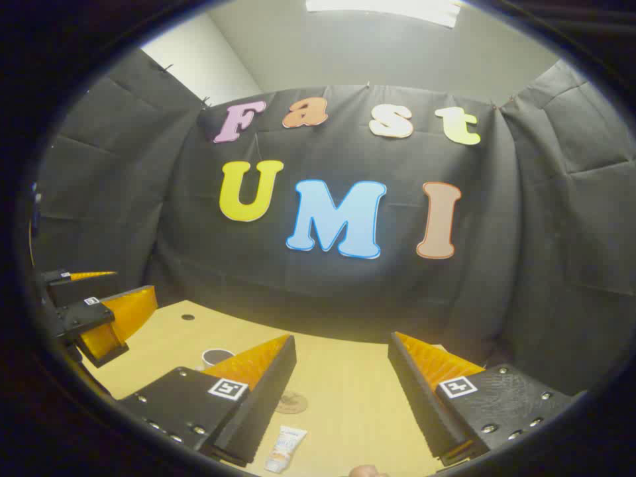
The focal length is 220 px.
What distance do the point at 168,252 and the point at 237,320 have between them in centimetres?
57.9

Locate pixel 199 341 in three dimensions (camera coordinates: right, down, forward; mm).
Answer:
(-386, 357, 520)

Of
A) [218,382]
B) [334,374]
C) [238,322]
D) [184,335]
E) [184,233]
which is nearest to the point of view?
[218,382]

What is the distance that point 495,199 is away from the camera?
0.579 metres

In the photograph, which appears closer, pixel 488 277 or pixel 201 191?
pixel 488 277

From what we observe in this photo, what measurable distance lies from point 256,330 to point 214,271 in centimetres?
35.7

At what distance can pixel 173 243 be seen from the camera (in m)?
0.920

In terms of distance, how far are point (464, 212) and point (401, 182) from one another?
0.865 feet

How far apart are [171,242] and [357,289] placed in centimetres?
95.2

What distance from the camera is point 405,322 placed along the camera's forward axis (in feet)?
2.189

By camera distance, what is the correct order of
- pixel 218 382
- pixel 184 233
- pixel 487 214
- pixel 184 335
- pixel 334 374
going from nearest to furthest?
pixel 218 382 < pixel 334 374 < pixel 184 335 < pixel 487 214 < pixel 184 233

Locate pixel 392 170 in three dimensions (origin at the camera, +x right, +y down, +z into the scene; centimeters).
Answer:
(27.1, -29.1, 72.3)

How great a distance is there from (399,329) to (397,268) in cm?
26.4

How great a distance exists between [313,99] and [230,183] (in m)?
0.627

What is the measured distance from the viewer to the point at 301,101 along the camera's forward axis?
34.40 inches

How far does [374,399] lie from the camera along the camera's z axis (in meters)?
0.351

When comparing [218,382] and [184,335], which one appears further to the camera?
[184,335]

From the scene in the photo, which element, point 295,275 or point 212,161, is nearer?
point 295,275

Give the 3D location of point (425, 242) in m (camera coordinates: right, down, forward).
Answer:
(0.358, 0.012, 0.646)

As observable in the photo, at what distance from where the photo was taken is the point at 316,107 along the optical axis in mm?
850

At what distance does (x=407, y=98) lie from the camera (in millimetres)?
748

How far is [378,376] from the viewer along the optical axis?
455mm

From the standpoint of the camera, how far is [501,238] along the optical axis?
55.7cm
